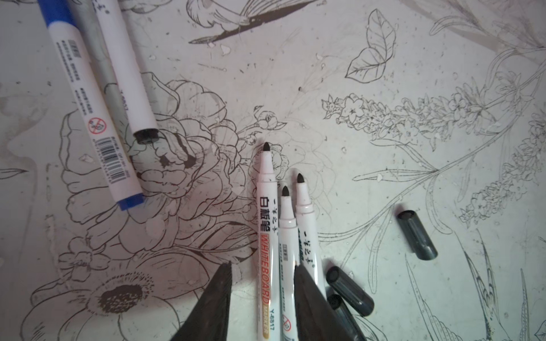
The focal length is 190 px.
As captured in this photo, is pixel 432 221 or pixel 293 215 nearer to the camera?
pixel 293 215

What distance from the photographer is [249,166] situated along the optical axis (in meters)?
0.134

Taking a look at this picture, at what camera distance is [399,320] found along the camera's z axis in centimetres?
15.0

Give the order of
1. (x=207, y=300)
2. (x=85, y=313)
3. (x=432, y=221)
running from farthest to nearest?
(x=432, y=221), (x=85, y=313), (x=207, y=300)

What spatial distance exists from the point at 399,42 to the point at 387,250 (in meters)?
0.163

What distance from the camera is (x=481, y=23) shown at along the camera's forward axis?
0.184 meters

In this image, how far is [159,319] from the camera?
0.387 feet

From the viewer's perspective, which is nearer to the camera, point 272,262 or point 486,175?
point 272,262

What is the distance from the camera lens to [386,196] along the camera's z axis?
6.05 inches

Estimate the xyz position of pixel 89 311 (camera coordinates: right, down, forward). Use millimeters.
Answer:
(-100, 79, 111)

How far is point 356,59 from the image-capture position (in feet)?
0.509

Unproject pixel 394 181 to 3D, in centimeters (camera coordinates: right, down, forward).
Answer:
(10.8, 1.1, 15.6)

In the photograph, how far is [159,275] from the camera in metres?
0.119

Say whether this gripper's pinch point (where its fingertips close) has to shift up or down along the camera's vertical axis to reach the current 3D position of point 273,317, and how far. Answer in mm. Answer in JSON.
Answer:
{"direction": "down", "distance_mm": 37}

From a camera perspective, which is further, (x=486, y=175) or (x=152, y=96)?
(x=486, y=175)

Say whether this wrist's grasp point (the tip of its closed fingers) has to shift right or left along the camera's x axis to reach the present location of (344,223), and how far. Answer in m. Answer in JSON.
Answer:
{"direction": "right", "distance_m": 0.063}

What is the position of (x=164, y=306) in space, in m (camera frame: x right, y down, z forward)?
(-0.060, 0.081, 0.119)

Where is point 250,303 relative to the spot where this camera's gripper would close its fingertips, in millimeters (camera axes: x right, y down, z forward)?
(-7, 36, 36)

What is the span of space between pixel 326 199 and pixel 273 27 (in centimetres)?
12.6

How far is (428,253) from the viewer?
0.144 metres

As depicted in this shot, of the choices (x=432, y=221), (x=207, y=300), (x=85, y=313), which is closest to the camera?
(x=207, y=300)

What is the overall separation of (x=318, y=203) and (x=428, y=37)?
0.173 meters

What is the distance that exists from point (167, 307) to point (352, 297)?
4.76 inches

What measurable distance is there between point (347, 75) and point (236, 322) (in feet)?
0.615

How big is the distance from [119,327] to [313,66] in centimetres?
20.6

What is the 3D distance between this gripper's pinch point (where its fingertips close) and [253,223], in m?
0.041

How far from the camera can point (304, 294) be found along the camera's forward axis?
0.074 meters
